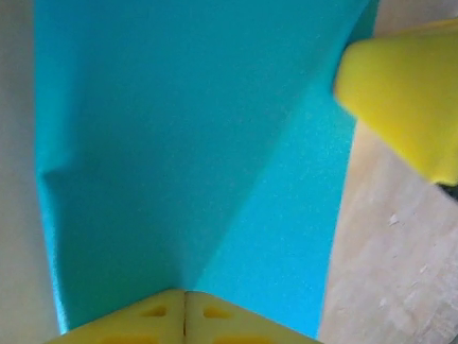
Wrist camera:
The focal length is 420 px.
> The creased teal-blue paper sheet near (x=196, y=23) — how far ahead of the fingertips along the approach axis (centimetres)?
Still 0.7cm.
